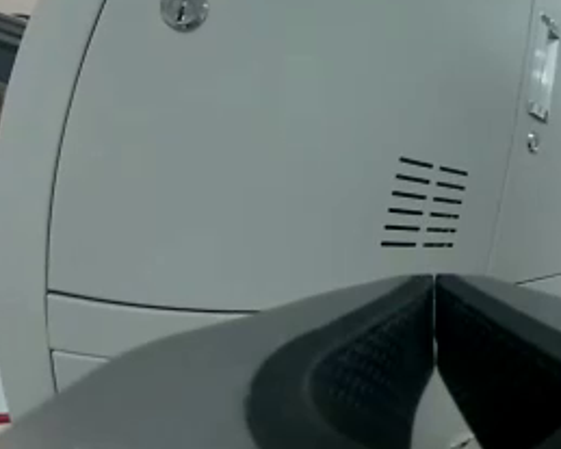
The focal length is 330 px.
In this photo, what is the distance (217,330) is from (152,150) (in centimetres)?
9.8

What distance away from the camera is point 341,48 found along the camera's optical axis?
0.165m

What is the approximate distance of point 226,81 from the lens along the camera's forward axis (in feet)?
0.516

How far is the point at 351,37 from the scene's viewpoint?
6.45 inches

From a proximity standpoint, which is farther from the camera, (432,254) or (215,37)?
(432,254)

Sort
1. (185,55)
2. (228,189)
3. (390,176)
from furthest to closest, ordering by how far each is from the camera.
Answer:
(390,176), (228,189), (185,55)

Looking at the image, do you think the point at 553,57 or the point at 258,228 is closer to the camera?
the point at 258,228

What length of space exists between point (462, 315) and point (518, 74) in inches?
9.48

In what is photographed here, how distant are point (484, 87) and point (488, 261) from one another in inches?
5.97

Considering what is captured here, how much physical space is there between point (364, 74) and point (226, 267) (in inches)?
5.11

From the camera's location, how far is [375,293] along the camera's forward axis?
0.101 metres

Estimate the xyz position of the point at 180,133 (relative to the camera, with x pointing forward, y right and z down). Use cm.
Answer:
(16.0, -4.8, -4.0)

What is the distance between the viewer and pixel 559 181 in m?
0.262

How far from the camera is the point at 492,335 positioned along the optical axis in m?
0.075

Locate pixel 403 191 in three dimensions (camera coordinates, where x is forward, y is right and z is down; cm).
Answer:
(20.4, 7.7, -1.9)

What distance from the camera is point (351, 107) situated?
0.177m

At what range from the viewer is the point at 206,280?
185mm

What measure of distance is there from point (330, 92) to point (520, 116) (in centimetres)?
18.5

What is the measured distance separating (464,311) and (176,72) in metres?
0.152

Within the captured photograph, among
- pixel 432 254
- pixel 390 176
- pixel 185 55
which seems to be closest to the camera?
pixel 185 55

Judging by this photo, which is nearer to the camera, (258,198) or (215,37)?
(215,37)

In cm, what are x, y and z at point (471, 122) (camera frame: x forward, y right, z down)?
(20.4, 13.6, -7.0)

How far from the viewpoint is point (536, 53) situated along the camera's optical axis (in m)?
0.205
